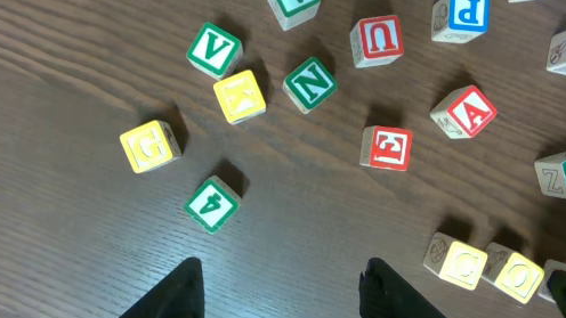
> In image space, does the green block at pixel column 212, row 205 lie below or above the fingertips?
above
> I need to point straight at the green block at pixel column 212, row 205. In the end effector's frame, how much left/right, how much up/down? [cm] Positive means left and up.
(4.8, -8.2)
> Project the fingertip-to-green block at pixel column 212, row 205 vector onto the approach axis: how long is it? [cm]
15.0
